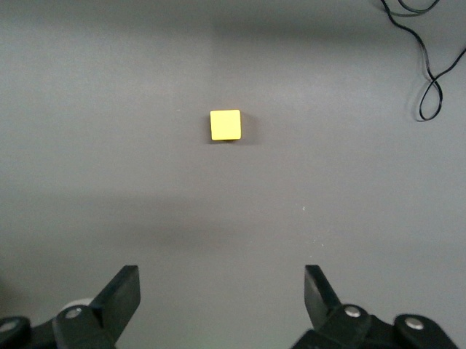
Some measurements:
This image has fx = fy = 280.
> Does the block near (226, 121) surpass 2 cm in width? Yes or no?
yes
